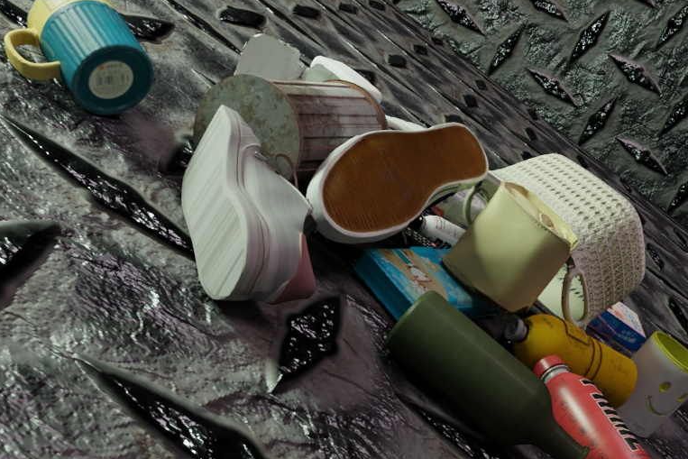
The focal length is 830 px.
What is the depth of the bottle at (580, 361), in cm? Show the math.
Edges: (513, 341), (631, 395)
True size across the view ≈ 15.0 cm
Size in the image = √((631 − 513)² + (395 − 341)²) = 130 px
Distance = focal length × true size ÷ size in the image = 830 × 15.0 ÷ 130 = 95.8 cm
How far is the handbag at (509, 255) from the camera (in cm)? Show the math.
Edges: (544, 203), (472, 291)
True size across the view ≈ 12.7 cm
Size in the image = √((544 − 472)² + (291 − 203)²) = 114 px
Distance = focal length × true size ÷ size in the image = 830 × 12.7 ÷ 114 = 92.5 cm
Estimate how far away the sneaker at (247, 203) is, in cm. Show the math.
Edges: (222, 105), (234, 302)
True size across the view ≈ 17.2 cm
Size in the image = √((234 − 222)² + (302 − 105)²) = 197 px
Distance = focal length × true size ÷ size in the image = 830 × 17.2 ÷ 197 = 72.5 cm
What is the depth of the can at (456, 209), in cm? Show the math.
Edges: (448, 221), (480, 193)
True size across the view ≈ 6.3 cm
Size in the image = √((480 − 448)² + (221 − 193)²) = 43 px
Distance = focal length × true size ÷ size in the image = 830 × 6.3 ÷ 43 = 121.6 cm
